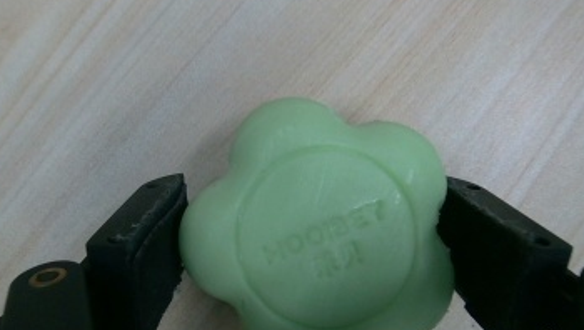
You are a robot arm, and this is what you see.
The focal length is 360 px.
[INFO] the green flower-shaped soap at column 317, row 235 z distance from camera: 6.8 centimetres
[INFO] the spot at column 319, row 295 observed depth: 6.9 centimetres
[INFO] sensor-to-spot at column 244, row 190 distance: 7.0 centimetres
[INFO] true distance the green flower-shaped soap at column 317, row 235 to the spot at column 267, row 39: 7.2 centimetres
